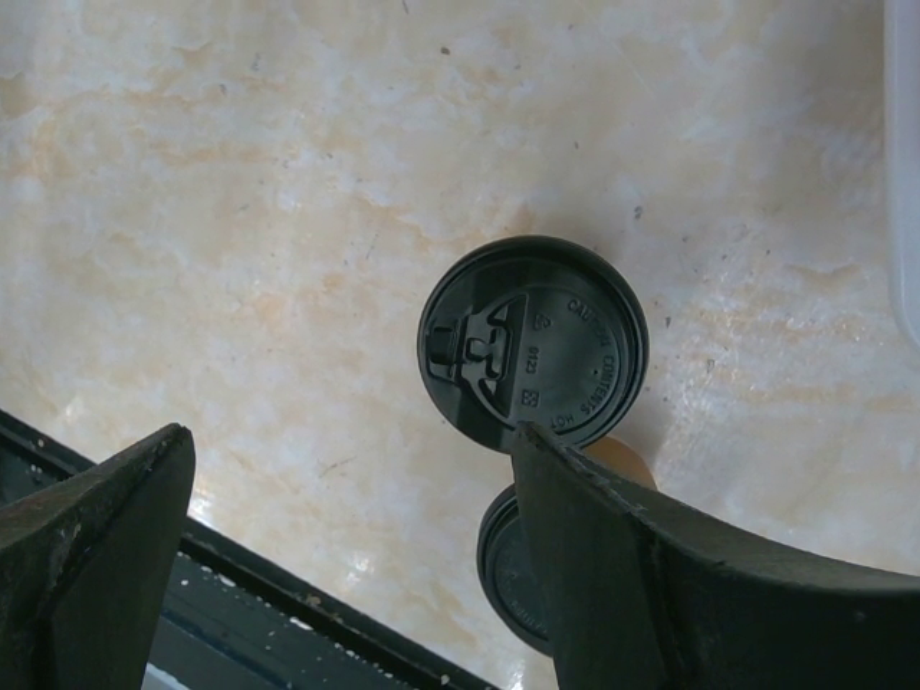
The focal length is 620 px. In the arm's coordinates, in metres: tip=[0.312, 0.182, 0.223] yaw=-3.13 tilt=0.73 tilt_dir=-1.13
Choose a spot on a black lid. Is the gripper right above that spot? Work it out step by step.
Black lid: at (531, 327)
Going straight down, the gripper lands at: (449, 348)
Error right in the picture ≈ 0.031 m
Error up in the picture ≈ 0.011 m
Picture right, in the arm's axes = (cos(yaw), sin(yaw)) = (cos(-3.13), sin(-3.13)) = (-1.000, -0.012)
Picture up, in the arm's axes = (-sin(yaw), cos(yaw)) = (0.012, -1.000)
Move = error right × picture right + error up × picture up = 0.031 × (-1.000, -0.012) + 0.011 × (0.012, -1.000) = (-0.031, -0.011) m
New position = tip + move = (0.312, 0.182) + (-0.031, -0.011) = (0.281, 0.171) m
Length of the move = √((-0.031)² + (-0.011)²) = 0.033 m
Lined up (within 0.02 m)? 0.033 ≥ 0.02, so no
